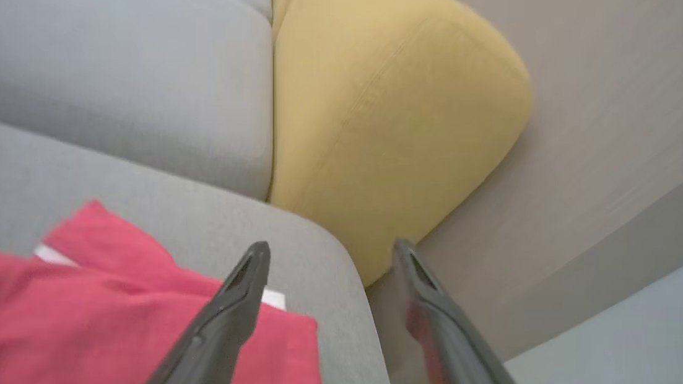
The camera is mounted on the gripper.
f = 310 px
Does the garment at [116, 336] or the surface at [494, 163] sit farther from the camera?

The surface at [494, 163].

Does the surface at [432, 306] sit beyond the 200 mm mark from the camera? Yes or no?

No.

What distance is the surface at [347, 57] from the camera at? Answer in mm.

445 mm.

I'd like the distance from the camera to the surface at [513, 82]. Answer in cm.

46.3 cm.

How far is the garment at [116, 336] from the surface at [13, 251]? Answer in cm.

13.9 cm.

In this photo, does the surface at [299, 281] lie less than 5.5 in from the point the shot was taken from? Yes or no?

No.

